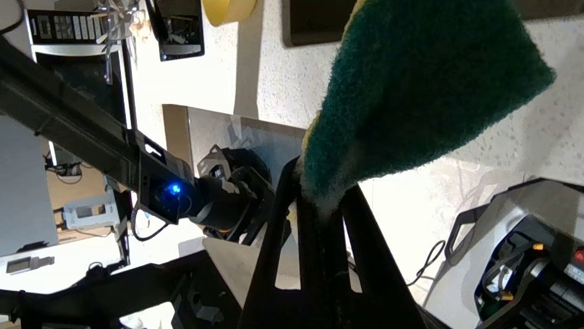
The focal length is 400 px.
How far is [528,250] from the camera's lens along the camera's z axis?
0.930 meters

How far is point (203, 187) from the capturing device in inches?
25.49

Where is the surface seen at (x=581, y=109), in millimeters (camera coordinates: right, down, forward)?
(181, -34, 253)

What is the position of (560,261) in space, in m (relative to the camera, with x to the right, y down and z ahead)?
(0.583, 0.211, 0.859)

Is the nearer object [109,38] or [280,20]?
[280,20]

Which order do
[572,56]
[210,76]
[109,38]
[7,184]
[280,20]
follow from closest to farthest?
1. [572,56]
2. [280,20]
3. [210,76]
4. [109,38]
5. [7,184]

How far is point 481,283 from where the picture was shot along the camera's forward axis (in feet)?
3.328

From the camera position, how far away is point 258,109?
2.024ft

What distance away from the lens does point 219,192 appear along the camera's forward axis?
65.9 cm

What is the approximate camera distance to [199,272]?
0.320 m

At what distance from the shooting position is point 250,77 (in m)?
0.628

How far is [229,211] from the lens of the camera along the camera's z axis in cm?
66.4

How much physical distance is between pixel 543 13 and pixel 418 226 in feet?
4.235

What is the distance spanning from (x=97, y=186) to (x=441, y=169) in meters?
1.802

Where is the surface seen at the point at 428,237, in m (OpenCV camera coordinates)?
(0.496, 0.263, 1.440)

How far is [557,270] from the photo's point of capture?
87.6 cm

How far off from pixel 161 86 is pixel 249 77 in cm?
54.2

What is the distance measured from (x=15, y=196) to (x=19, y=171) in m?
0.096

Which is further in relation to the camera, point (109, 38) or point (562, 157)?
point (109, 38)

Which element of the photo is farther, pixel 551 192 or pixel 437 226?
pixel 437 226

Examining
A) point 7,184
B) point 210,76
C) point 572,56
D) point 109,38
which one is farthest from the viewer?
point 7,184

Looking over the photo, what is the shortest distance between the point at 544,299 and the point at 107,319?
37.34 inches

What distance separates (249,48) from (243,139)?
2.164 metres
